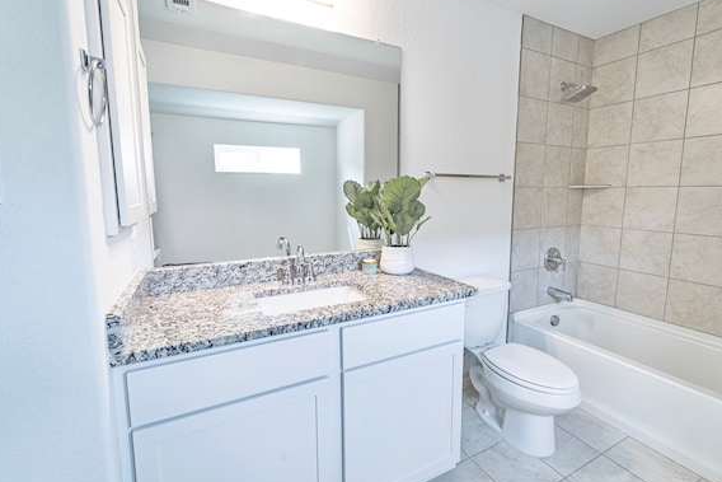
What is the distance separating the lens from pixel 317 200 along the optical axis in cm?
154

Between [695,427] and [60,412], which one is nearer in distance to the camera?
[60,412]

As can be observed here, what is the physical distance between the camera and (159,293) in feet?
4.19

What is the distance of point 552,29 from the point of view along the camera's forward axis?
2040mm

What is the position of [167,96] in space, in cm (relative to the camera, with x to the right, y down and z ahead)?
(-71, -53, 125)

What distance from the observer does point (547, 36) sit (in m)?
2.03

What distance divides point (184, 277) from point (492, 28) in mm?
2047

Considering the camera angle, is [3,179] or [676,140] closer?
[3,179]

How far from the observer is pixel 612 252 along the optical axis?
2.26 metres

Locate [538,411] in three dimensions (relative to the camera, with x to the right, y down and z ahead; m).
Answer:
(0.79, 0.76, 1.47)

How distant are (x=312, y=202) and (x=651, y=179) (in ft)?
7.03

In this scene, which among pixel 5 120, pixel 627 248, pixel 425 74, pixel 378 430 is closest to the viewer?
pixel 5 120

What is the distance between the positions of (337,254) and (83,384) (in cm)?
99

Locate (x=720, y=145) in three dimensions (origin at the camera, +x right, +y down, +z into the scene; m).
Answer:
(1.99, -0.53, 1.73)

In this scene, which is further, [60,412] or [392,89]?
[392,89]

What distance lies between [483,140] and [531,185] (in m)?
0.51

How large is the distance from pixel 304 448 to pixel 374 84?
5.03ft

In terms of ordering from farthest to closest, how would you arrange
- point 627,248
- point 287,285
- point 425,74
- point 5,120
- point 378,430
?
point 627,248
point 425,74
point 287,285
point 378,430
point 5,120

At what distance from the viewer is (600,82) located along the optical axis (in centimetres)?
222

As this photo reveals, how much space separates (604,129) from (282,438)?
2.66 meters

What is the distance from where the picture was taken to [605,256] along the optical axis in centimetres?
230

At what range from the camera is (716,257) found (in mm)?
1786

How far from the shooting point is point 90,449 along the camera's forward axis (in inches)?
29.9
